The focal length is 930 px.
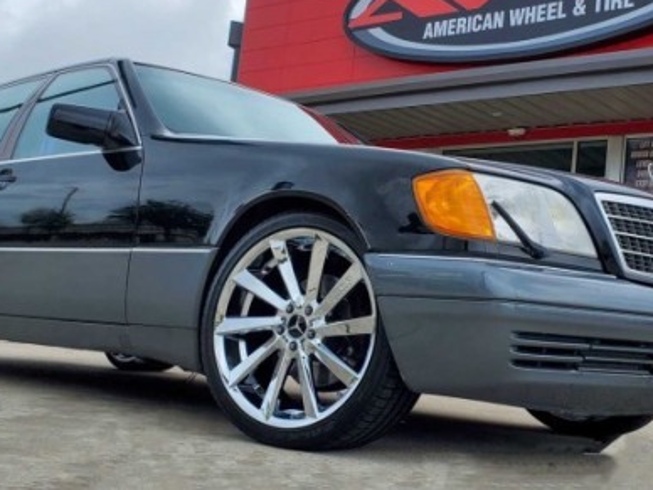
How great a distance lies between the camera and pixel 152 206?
136 inches

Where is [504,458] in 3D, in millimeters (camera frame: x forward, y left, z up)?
(2985, -563, -678)

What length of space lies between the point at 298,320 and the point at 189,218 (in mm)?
644

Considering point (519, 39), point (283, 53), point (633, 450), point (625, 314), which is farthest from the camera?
point (283, 53)

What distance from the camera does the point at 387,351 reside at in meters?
2.73

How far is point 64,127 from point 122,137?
0.77 ft

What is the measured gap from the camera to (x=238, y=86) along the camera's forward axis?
4365 mm

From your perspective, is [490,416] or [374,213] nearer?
[374,213]

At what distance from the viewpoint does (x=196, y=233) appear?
330cm

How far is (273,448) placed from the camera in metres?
2.82

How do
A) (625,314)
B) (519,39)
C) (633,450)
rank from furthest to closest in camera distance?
(519,39), (633,450), (625,314)

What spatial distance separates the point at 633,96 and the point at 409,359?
8.00 metres

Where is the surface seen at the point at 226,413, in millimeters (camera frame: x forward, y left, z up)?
(3036, 327, -549)

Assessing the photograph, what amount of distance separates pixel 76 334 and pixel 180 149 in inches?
33.6

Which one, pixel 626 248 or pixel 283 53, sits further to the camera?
pixel 283 53

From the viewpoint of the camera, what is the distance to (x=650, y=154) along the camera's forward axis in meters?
10.8

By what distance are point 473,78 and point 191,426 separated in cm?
777

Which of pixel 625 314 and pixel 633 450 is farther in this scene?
pixel 633 450

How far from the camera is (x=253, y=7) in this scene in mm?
14397

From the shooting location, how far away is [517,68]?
988 cm

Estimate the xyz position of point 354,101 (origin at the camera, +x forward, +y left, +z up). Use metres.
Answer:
(11.25, -0.33, 1.73)

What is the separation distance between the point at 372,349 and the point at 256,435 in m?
0.48

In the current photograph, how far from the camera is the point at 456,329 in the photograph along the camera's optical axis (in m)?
2.63
